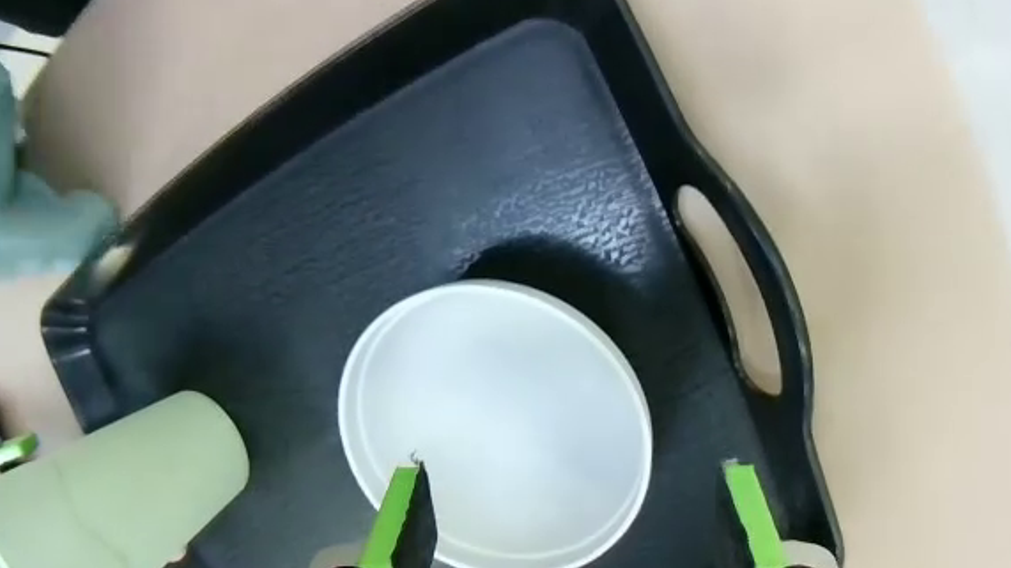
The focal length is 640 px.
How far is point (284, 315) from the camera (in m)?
0.285
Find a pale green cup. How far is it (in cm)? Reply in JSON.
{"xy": [105, 512], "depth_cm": 21.2}
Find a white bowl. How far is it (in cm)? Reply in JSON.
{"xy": [493, 425], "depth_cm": 25.6}
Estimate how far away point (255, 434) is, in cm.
31.0
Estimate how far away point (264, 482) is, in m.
0.318
